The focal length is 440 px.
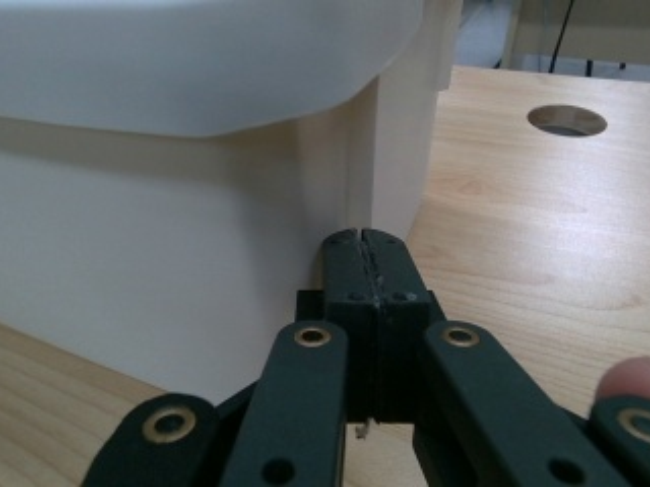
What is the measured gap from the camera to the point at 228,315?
9.3cm

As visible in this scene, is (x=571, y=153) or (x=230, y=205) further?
(x=571, y=153)

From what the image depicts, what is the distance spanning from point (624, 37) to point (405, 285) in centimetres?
142.3

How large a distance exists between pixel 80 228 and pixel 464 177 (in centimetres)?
20.6

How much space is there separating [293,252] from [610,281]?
0.167 metres

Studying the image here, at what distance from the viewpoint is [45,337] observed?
178mm

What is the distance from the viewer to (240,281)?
8.4 centimetres

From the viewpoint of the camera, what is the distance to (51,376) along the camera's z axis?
171mm

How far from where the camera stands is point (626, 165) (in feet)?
0.834

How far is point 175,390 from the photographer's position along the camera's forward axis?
0.515ft

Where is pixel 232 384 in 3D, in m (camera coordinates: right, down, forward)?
(-0.026, 0.040, 0.124)

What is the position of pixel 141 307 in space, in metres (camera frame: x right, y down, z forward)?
(-0.051, 0.018, 0.123)

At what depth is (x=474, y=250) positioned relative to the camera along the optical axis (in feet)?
0.686

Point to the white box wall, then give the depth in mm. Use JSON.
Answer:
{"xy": [96, 244], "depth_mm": 113}

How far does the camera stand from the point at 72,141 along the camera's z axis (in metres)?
0.075

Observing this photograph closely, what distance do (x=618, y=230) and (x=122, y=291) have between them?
219 millimetres

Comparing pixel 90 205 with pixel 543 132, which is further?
pixel 543 132

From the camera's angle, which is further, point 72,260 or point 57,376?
point 57,376
